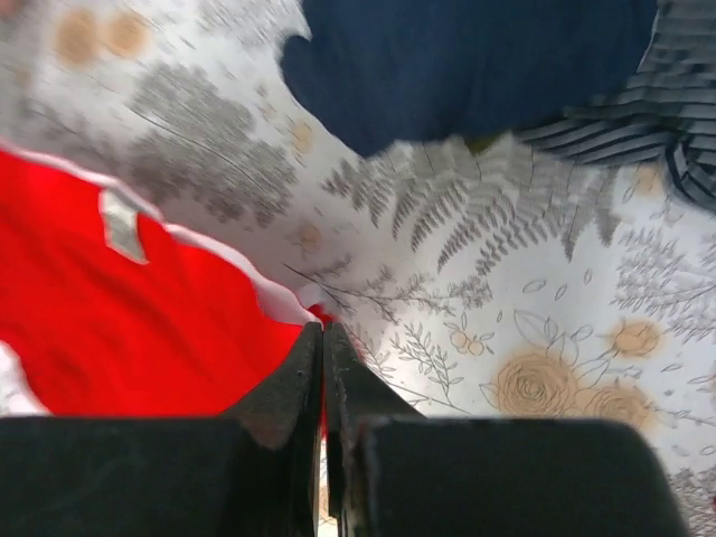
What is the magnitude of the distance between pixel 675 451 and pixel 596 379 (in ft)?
0.168

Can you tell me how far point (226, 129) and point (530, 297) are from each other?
0.671 feet

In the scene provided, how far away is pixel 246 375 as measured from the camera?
287 millimetres

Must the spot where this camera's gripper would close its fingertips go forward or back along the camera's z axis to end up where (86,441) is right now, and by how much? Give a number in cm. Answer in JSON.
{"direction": "back", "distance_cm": 11.7}

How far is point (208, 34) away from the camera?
11.59 inches

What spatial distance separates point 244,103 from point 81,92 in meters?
0.125

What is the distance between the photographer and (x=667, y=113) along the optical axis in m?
0.226

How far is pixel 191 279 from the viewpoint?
26.8 cm

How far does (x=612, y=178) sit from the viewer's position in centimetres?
25.1

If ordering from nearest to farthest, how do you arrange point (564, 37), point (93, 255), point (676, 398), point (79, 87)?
point (564, 37), point (676, 398), point (93, 255), point (79, 87)

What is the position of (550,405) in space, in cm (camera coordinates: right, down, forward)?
(10.4, 7.4, 26.7)

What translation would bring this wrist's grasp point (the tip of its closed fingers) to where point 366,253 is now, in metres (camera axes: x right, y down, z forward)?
(0.015, -0.029, 0.135)

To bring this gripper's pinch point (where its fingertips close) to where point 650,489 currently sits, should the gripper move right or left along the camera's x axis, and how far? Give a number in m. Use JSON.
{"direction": "right", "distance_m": 0.029}

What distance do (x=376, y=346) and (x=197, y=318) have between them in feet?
0.353

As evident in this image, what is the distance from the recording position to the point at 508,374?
0.271 metres

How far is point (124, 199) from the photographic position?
255mm

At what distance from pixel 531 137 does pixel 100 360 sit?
30.4 centimetres

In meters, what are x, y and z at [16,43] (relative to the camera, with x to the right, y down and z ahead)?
(-0.245, -0.162, 0.329)

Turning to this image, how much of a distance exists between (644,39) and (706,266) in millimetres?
112

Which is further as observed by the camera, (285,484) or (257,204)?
(257,204)

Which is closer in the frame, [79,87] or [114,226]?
[114,226]

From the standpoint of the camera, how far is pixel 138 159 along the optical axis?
314 millimetres

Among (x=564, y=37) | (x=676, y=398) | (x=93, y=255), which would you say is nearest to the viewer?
(x=564, y=37)

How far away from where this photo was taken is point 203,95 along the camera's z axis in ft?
0.981

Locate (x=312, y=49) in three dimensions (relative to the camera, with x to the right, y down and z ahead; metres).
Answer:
(-0.022, -0.103, 0.227)

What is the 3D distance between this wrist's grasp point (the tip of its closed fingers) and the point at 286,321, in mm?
120

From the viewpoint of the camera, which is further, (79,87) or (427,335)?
(79,87)
